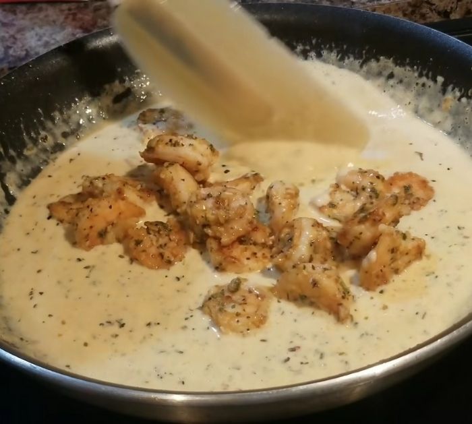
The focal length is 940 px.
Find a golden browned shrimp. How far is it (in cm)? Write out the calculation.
Location: (315, 288)
Endpoints: (280, 276), (351, 301)
Apparent size = √((351 − 280)² + (301 − 276)²) = 75 px
True size ≈ 4.4 cm
Depth = focal length × true size / apparent size = 940 × 4.4 / 75 = 55.1 cm
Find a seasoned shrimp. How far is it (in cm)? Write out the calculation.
Location: (182, 153)
Endpoints: (147, 145), (216, 160)
Apparent size = √((216 − 147)² + (160 − 145)²) = 71 px
True size ≈ 4.8 cm
Depth = focal length × true size / apparent size = 940 × 4.8 / 71 = 63.5 cm
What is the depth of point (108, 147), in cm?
71.7
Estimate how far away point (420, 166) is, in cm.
66.0
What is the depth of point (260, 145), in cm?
68.5
